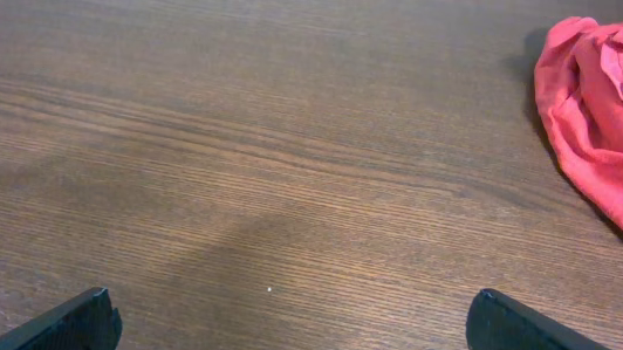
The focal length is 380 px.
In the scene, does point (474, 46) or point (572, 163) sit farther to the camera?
point (474, 46)

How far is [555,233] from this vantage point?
25.8 centimetres

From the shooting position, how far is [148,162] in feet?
0.843

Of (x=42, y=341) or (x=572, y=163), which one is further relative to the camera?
(x=572, y=163)

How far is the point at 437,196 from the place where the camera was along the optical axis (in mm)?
266

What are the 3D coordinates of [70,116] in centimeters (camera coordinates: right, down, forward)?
(-18.1, -4.4, 27.5)

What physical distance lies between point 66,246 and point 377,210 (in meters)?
0.192

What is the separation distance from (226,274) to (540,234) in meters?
0.203

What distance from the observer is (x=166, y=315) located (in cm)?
19.8

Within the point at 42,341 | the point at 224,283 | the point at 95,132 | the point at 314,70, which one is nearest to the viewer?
the point at 42,341

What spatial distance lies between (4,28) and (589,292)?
1.646ft

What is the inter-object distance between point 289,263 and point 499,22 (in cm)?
36.4

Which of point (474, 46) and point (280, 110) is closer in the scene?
point (280, 110)

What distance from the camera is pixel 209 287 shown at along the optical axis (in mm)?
210

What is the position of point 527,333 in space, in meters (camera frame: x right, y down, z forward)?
(0.042, 0.030, 0.075)

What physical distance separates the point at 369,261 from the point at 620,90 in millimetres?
217

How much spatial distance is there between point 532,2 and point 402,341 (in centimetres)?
43.7

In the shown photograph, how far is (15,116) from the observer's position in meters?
0.269

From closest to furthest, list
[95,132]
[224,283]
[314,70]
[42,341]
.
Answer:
[42,341], [224,283], [95,132], [314,70]

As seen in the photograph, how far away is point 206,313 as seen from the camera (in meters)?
0.202

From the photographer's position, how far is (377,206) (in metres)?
0.255

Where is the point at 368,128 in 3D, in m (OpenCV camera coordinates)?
(0.044, -0.037, 0.299)

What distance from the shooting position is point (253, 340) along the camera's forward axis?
7.73 inches
